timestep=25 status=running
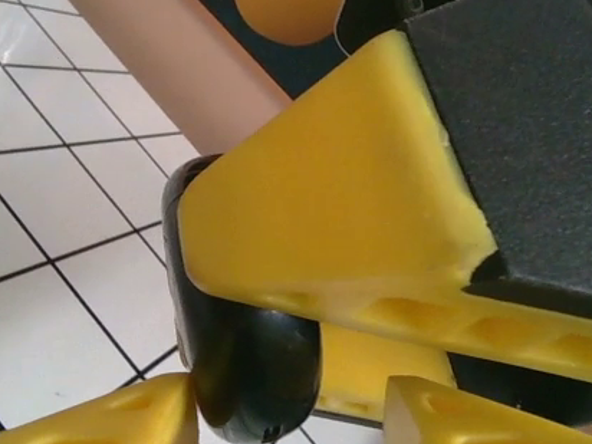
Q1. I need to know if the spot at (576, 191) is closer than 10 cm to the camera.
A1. yes

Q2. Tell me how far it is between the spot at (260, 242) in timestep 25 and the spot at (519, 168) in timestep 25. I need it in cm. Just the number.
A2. 3.2

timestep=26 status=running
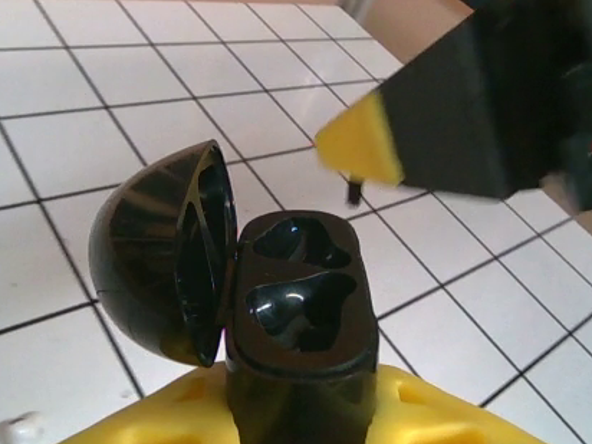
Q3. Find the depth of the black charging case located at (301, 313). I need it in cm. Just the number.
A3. 8.3

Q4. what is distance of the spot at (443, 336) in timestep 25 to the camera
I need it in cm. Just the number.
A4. 7.8

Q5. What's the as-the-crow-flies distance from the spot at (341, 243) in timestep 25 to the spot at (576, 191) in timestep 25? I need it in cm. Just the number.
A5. 2.7

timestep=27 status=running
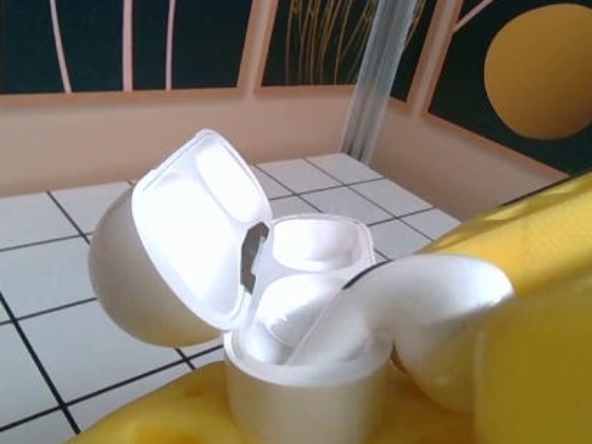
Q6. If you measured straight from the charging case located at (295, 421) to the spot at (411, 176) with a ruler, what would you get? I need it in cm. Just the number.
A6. 89.3

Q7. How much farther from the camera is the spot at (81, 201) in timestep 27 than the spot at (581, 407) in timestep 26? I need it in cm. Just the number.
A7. 13.4

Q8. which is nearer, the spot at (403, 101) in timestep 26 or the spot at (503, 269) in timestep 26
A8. spot at (403, 101) in timestep 26

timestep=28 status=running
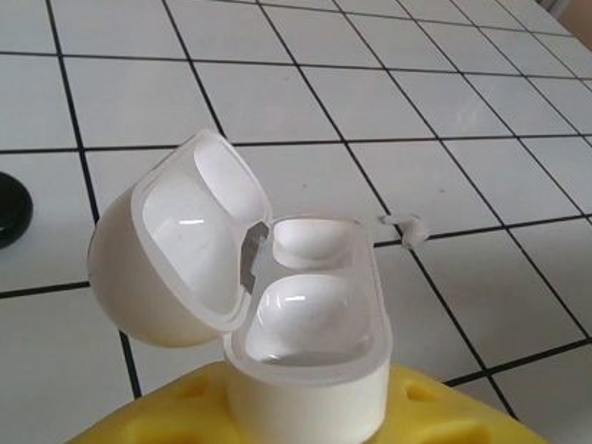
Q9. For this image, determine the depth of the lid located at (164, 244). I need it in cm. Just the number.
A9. 6.8

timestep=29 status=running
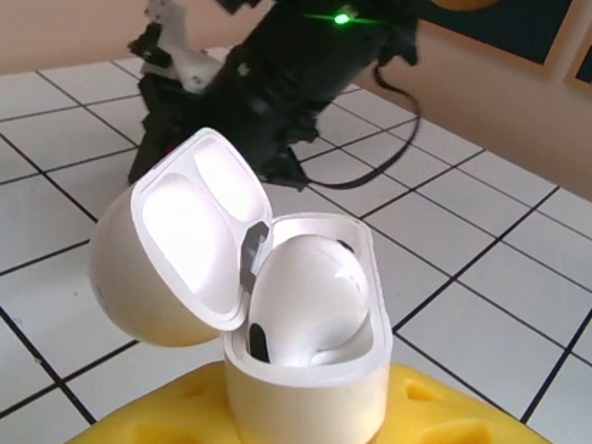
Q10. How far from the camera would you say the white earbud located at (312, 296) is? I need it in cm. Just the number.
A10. 7.0

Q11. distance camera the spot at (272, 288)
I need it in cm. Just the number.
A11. 7.2

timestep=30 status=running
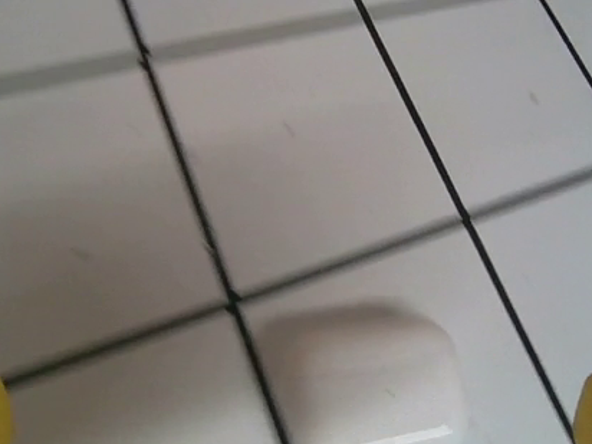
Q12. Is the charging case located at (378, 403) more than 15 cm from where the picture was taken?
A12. yes

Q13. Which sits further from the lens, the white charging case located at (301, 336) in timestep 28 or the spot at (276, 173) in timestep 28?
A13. spot at (276, 173) in timestep 28

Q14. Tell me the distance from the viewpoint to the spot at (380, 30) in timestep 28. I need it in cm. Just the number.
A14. 60.3

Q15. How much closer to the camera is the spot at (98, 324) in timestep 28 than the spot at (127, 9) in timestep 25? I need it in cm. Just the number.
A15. 44.6

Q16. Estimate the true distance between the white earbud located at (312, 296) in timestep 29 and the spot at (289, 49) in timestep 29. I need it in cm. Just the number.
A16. 21.8

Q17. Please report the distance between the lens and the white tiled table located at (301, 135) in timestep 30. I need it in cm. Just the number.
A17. 22.1

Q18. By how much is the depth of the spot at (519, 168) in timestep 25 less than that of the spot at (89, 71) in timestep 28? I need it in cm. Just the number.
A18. 33.9

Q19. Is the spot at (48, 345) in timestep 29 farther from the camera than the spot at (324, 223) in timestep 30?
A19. yes

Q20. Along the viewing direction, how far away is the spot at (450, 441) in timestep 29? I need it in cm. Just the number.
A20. 7.2

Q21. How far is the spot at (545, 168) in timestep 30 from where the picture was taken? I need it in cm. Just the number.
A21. 24.6

